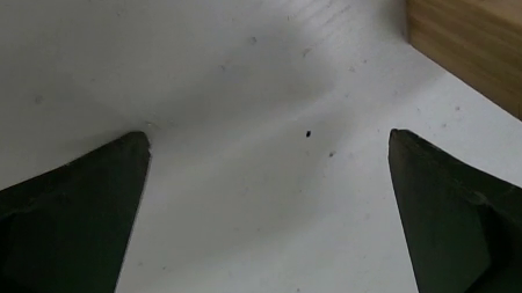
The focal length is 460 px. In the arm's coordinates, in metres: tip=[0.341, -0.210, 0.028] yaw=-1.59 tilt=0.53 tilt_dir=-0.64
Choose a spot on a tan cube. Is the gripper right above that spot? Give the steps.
Tan cube: at (485, 11)
Spot straight below the gripper: (251, 117)
Error right in the image ≈ 0.057 m
Error up in the image ≈ 0.044 m
Image right, in the arm's axes = (cos(yaw), sin(yaw)) = (cos(-1.59), sin(-1.59)) = (-0.019, -1.000)
Image up, in the arm's axes = (-sin(yaw), cos(yaw)) = (1.000, -0.019)
Move = error right × image right + error up × image up = 0.057 × (-0.019, -1.000) + 0.044 × (1.000, -0.019) = (0.043, -0.058) m
Target = tip + move = (0.341, -0.210) + (0.043, -0.058) = (0.384, -0.268) m
Distance to move = √(0.043² + (-0.058)²) = 0.072 m
Lined up (within 0.02 m)? 0.072 ≥ 0.02, so no
